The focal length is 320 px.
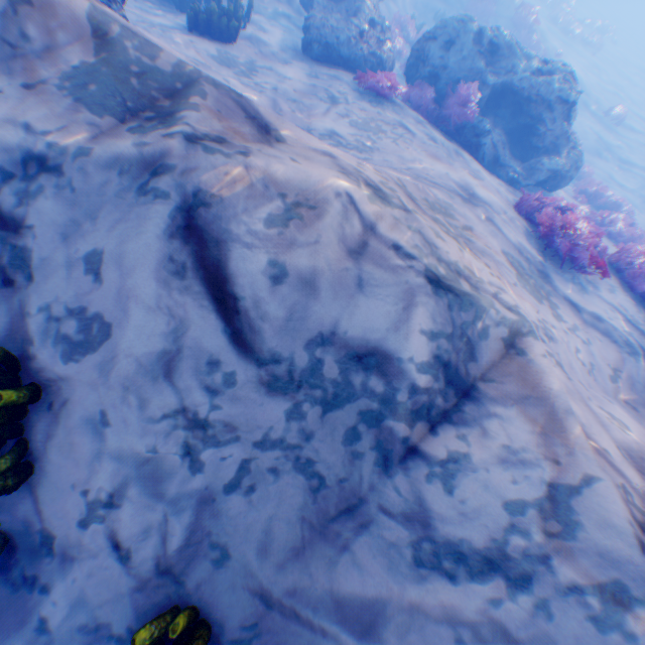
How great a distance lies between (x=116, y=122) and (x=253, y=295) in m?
1.89

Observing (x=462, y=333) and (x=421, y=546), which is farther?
(x=462, y=333)

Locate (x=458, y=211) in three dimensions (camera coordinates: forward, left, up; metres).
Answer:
(4.89, -2.06, 1.69)

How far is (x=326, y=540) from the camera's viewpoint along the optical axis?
2246 mm

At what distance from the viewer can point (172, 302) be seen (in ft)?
7.57

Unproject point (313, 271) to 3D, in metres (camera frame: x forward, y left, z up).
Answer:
(2.36, 0.06, 0.37)

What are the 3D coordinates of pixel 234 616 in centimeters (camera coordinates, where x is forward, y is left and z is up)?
(223, 61, -203)

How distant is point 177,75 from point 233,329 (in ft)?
8.27

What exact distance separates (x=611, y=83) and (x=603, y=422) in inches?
1151

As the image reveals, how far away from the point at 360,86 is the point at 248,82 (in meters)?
2.70

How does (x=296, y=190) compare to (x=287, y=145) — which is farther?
(x=287, y=145)

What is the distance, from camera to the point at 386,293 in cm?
245

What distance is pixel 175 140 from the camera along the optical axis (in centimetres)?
244

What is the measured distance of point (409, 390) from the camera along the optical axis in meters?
2.41

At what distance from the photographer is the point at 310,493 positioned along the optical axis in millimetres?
2307

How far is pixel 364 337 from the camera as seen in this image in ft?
7.96

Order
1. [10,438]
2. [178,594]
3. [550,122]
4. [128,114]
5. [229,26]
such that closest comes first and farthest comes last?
[178,594] < [10,438] < [128,114] < [229,26] < [550,122]

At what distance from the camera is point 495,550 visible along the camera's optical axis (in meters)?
2.08

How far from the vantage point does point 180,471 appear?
235 cm

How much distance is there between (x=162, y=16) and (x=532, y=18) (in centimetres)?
1862

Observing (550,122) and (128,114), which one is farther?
(550,122)

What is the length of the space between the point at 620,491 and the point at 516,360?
1074mm

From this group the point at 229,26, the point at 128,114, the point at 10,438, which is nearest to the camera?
the point at 10,438
